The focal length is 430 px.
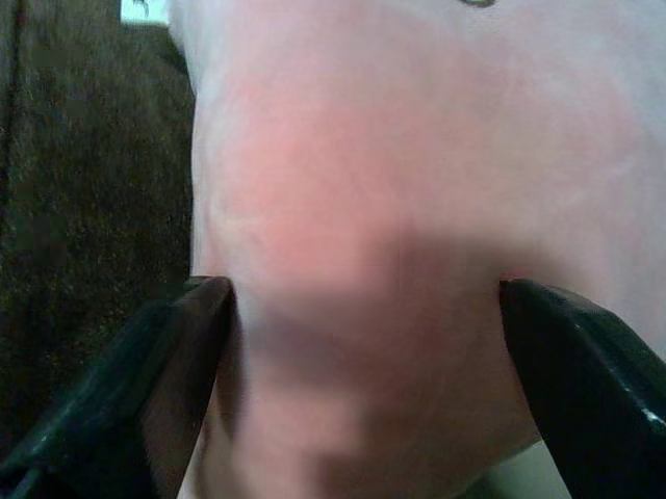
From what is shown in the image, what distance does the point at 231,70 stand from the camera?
0.105 meters

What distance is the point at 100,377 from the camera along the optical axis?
64mm

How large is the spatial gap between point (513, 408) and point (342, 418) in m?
0.042

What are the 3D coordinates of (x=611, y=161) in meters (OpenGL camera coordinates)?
(0.074, 0.024, -0.114)

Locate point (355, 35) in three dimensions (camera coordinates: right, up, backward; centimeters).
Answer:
(0.5, 5.2, -10.3)

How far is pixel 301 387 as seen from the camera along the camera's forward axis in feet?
0.313

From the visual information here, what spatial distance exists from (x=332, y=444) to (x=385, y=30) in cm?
9.9

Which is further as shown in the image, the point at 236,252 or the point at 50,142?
the point at 50,142

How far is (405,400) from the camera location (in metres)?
0.094

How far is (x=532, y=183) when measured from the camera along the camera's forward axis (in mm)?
105

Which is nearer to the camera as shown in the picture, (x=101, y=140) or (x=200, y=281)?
(x=200, y=281)

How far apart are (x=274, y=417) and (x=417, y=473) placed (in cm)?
3.7

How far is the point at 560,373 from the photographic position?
8.0 cm

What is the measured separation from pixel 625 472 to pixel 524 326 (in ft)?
0.106

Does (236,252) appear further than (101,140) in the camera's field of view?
No

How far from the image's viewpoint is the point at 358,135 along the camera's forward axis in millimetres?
98

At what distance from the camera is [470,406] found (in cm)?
9.9

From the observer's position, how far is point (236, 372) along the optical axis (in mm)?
96

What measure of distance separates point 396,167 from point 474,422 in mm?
63

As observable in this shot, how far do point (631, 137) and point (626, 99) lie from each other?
0.037 feet

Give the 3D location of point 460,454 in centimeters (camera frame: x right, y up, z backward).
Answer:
(3.0, -5.0, -10.3)
